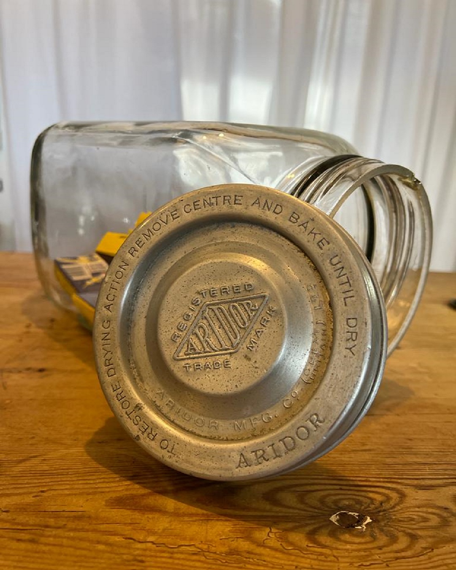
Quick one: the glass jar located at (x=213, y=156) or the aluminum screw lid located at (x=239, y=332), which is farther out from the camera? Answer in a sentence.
Of the aluminum screw lid located at (x=239, y=332) and the glass jar located at (x=213, y=156), the one sitting further away is the glass jar.
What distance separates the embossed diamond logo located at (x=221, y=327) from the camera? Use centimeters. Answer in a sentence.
The embossed diamond logo located at (x=221, y=327) has a depth from the camera of 27 centimetres.
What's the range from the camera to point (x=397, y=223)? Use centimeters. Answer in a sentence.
The distance between the lens and point (x=397, y=223) is 37 centimetres.
